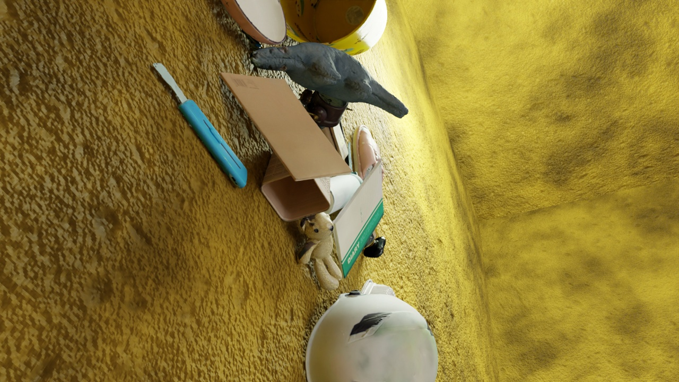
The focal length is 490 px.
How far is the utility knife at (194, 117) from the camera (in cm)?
64.8
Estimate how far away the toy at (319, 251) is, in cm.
84.7
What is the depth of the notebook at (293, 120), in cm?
76.3
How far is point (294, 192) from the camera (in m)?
0.762
